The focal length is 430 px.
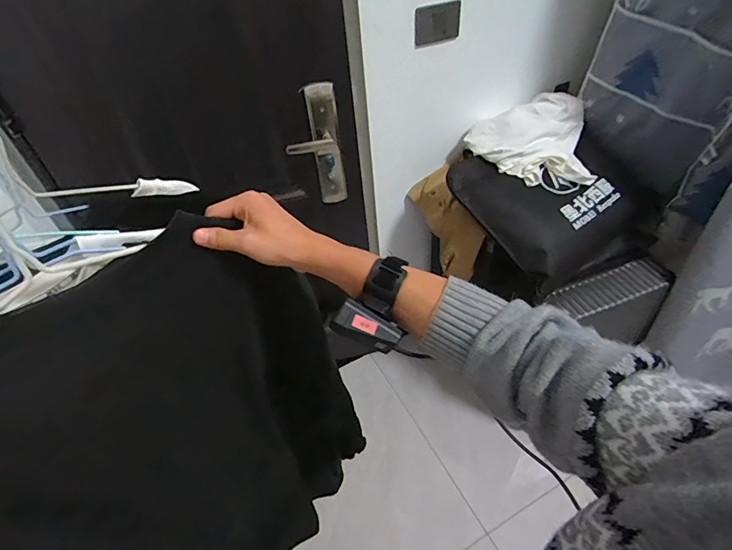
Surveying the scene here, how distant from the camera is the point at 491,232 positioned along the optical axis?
3.859 ft

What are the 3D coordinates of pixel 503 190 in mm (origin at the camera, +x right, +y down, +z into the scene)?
(389, -239, 1198)

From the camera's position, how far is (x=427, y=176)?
1.412m

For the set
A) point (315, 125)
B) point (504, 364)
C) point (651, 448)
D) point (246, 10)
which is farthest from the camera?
point (315, 125)

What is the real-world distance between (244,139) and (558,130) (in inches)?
36.59

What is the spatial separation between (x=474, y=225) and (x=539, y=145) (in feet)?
0.959

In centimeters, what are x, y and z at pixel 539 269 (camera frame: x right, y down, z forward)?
(48.0, -1.7, 117.5)

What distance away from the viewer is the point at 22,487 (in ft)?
1.427

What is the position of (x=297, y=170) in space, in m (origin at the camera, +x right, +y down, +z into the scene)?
(-0.194, -0.296, 1.204)

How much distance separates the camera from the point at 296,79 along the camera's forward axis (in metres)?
1.054

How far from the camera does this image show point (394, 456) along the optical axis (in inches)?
60.92

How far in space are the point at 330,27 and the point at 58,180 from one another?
0.745 meters

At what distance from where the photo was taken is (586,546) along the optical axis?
31.4 centimetres

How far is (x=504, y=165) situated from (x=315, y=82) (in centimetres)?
59.3

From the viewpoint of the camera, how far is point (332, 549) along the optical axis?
53.56 inches

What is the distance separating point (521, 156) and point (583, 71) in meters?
0.400

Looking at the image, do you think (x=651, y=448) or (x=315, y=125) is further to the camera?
(x=315, y=125)

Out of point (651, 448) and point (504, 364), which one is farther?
point (504, 364)

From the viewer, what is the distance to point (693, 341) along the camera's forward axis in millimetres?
1243

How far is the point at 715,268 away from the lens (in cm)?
107.8

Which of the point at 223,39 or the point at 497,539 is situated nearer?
the point at 223,39

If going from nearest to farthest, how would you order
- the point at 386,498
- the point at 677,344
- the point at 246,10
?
1. the point at 246,10
2. the point at 677,344
3. the point at 386,498

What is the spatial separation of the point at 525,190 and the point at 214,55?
2.888 ft
